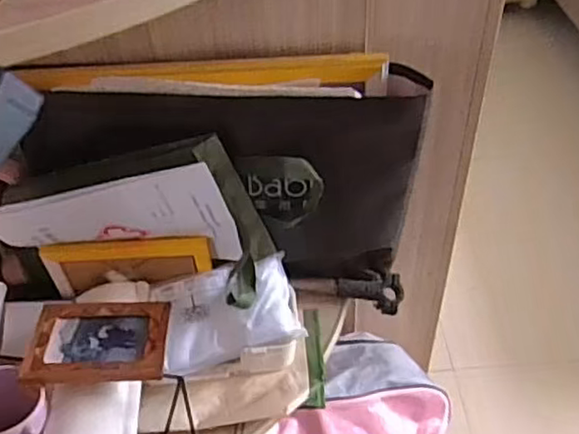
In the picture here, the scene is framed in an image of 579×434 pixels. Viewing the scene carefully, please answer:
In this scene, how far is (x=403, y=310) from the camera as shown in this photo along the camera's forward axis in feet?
3.69

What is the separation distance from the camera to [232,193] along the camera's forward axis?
0.74m

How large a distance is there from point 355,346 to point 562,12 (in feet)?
5.63

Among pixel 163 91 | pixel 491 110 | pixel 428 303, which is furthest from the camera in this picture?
pixel 491 110

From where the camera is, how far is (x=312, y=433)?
0.91 m

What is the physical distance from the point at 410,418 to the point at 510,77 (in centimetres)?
129.2

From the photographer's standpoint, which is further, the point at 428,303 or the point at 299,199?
the point at 428,303

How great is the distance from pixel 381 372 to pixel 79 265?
46.9 centimetres

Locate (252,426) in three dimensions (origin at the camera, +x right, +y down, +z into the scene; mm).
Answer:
(-45, 256, 774)

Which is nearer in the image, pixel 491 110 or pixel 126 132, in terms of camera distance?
pixel 126 132

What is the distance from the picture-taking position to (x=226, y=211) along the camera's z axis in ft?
2.44

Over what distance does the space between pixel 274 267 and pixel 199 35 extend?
30.0 centimetres

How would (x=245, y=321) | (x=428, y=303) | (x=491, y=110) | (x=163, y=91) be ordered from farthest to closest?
1. (x=491, y=110)
2. (x=428, y=303)
3. (x=245, y=321)
4. (x=163, y=91)

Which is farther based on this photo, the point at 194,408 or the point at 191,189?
the point at 194,408

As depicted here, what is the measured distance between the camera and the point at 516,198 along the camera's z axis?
5.729 ft

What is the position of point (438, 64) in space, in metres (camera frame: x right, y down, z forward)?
(0.182, -0.187, 0.780)

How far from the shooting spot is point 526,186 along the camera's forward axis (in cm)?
171.8

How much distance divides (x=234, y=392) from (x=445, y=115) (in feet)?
1.49

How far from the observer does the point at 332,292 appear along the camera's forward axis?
894mm

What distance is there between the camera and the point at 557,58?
6.608ft

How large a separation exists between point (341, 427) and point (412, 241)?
312mm

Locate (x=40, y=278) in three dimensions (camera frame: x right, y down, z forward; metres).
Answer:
(-0.341, 0.084, 0.863)

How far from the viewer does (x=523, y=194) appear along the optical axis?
1.73m
